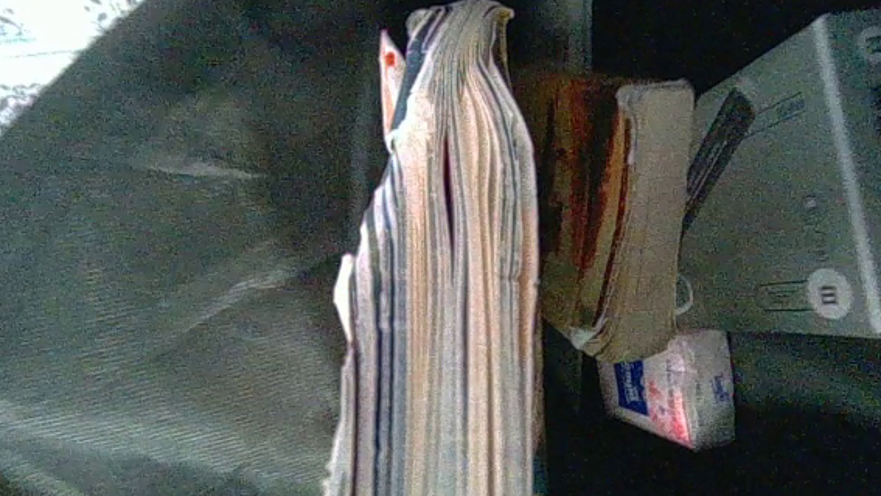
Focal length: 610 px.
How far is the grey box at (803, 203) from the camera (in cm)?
16.7
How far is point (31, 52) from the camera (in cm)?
71.0
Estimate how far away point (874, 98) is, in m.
0.15
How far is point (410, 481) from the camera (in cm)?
6.4
